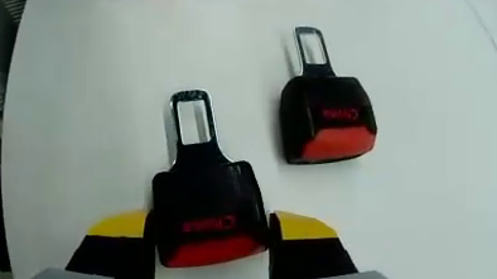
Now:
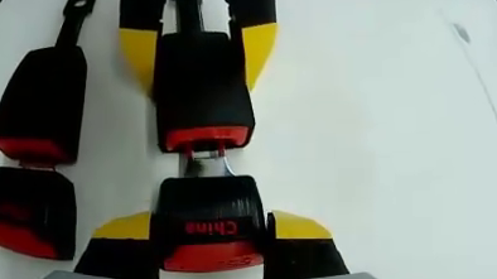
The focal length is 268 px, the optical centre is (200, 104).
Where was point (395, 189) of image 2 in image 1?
[384, 12]
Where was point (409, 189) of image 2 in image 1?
[395, 15]
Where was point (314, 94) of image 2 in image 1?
out of view
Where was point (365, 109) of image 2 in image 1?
out of view
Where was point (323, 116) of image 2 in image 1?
out of view
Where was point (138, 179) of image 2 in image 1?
out of view
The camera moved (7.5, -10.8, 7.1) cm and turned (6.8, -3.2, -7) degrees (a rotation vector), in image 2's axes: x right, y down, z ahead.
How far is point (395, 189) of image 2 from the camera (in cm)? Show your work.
Match in image 1: (384, 12)
Lens distortion: too large to triangulate
Depth ≈ 15.0 cm
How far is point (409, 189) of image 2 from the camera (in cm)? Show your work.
Match in image 1: (395, 15)
Lens distortion: too large to triangulate
Depth ≈ 15.0 cm
